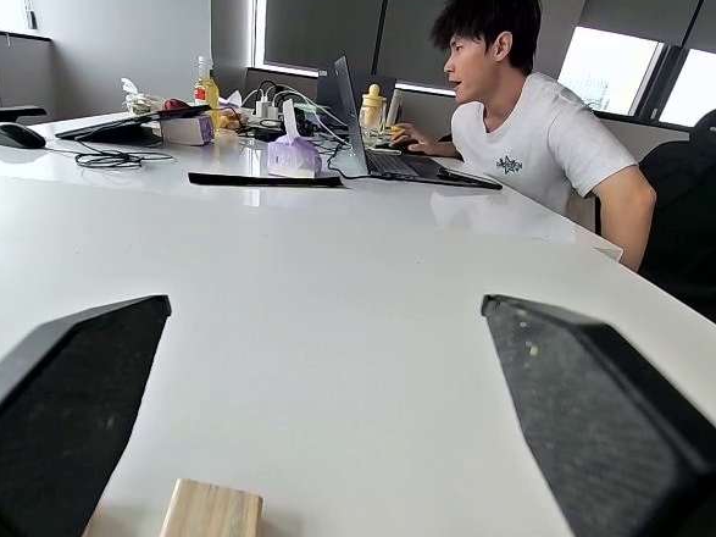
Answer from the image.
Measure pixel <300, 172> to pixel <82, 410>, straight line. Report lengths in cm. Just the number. 66.9
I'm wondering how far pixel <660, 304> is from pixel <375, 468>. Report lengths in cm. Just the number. 39.2
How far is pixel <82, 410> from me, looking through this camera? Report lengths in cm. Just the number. 6.1
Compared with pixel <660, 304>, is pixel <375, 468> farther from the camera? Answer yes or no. no
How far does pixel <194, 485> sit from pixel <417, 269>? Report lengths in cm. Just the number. 30.9
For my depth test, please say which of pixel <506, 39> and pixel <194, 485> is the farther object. pixel <506, 39>
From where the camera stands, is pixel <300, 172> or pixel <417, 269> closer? pixel <417, 269>
